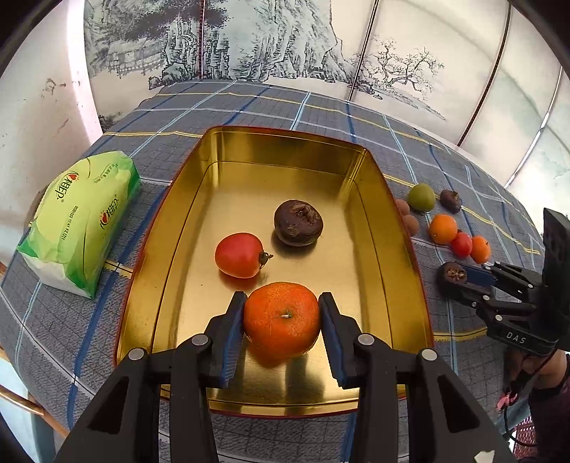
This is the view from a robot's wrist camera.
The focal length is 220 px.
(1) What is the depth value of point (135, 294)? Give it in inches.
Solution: 3.9
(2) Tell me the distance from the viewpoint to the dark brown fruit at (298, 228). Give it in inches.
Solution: 6.6
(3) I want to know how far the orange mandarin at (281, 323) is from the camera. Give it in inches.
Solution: 3.6
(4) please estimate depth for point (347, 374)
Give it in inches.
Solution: 2.4
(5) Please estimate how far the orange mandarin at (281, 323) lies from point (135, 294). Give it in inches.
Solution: 3.2
